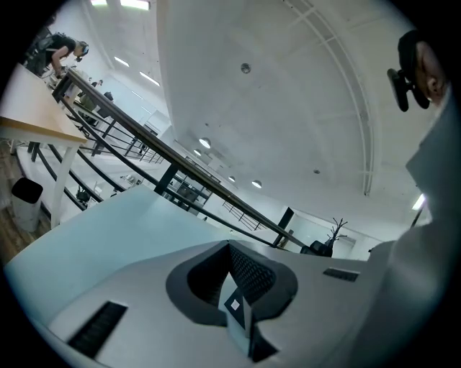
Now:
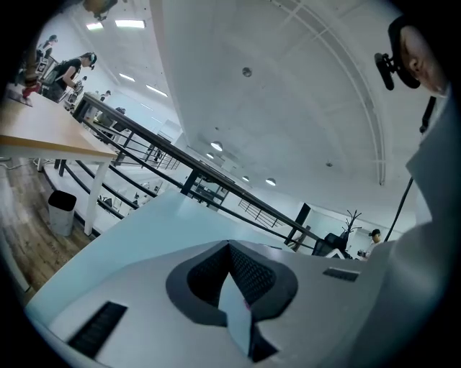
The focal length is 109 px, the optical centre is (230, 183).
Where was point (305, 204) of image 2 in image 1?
[288, 208]
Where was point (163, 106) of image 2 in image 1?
[153, 96]
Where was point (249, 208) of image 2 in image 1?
[232, 210]
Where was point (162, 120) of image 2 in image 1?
[151, 110]
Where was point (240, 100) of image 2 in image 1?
[235, 98]
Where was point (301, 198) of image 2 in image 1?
[285, 202]
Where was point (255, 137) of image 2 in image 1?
[245, 138]
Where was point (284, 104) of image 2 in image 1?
[278, 107]
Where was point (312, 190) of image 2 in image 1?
[297, 195]
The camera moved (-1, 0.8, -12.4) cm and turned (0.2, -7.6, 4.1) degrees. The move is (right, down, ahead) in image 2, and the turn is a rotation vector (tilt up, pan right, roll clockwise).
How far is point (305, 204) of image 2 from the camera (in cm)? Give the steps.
In image 1: (288, 208)
Lens distortion: too large to triangulate
Depth ≈ 479.6 cm
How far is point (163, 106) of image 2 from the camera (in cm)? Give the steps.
In image 1: (153, 96)
Lens distortion: too large to triangulate
Depth ≈ 412.7 cm
